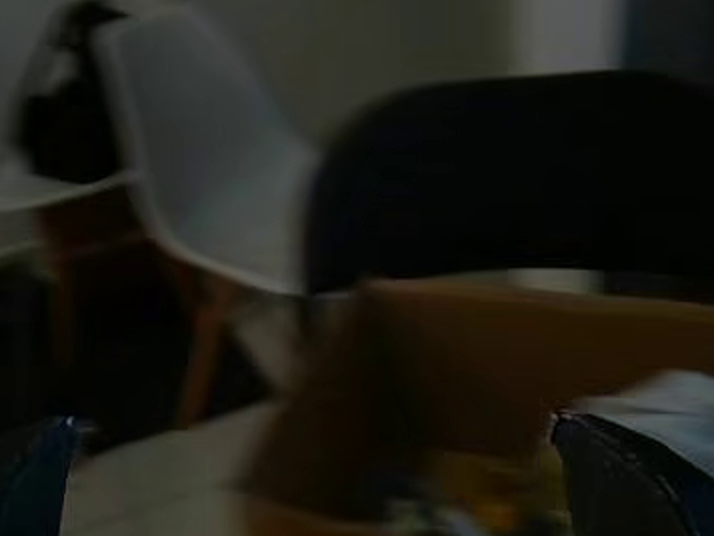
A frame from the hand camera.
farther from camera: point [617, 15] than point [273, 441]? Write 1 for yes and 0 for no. 1
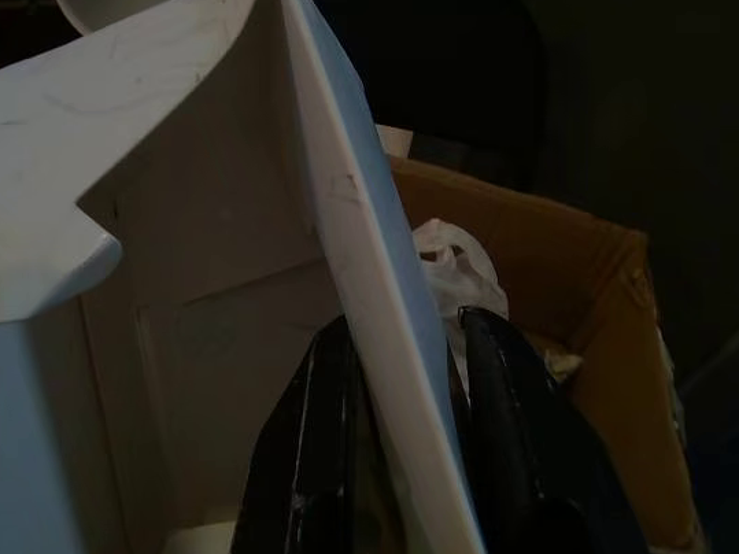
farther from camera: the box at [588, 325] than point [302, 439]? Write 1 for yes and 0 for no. 1
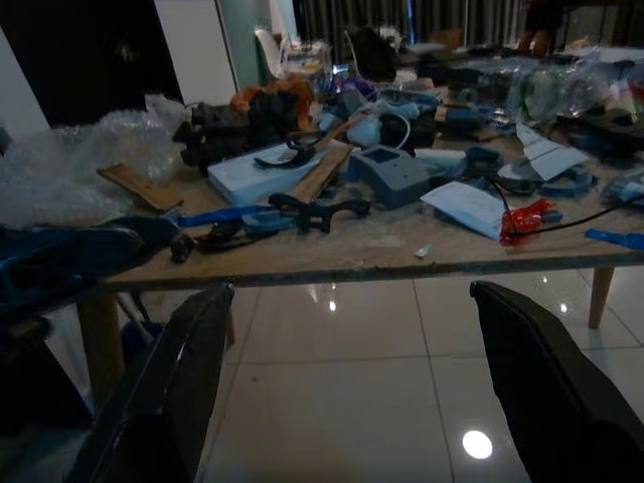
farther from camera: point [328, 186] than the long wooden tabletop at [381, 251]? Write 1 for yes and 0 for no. 1
